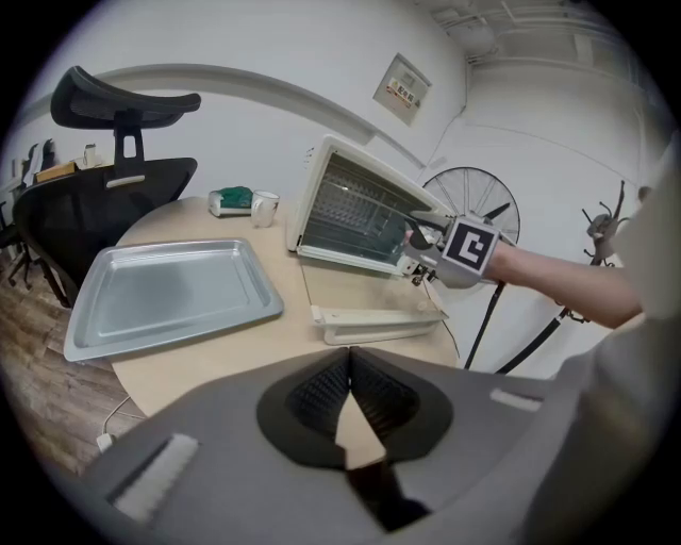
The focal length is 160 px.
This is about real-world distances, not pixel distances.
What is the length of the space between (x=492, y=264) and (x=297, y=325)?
27.2 centimetres

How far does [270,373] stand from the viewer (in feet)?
0.224

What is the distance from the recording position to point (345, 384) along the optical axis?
0.325ft

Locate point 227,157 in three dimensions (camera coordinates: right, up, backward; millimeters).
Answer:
(-844, 824, -861)

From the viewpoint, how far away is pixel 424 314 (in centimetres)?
29.5

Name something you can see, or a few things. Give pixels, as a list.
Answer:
- tray (169, 294)

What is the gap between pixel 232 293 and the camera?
0.731ft

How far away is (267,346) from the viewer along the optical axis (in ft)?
0.601

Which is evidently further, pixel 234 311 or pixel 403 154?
pixel 403 154

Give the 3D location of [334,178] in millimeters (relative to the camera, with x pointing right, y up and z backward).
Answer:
(-20, 196, -312)

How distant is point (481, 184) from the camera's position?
28.66 inches

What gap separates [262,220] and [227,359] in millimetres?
381

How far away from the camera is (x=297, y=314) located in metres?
0.246

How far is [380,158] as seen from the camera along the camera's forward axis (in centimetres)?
125.3

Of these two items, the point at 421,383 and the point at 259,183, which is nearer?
the point at 421,383

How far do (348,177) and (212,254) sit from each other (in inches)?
12.76

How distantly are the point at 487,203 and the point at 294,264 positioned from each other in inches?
45.64

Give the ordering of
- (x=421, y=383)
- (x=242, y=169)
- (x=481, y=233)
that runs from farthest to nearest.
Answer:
(x=242, y=169), (x=481, y=233), (x=421, y=383)
